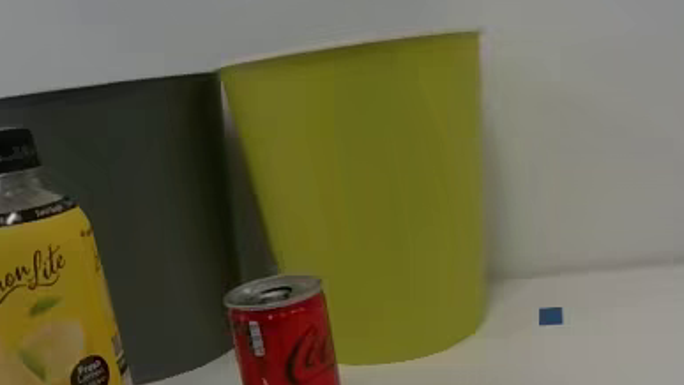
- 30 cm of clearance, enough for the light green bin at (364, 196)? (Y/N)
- Y
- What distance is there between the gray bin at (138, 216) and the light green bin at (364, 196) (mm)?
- 170 mm
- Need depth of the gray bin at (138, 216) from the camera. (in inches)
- 19.9 in
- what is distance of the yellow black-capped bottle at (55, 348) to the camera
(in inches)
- 13.6 in
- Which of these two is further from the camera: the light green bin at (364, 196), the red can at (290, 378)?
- the light green bin
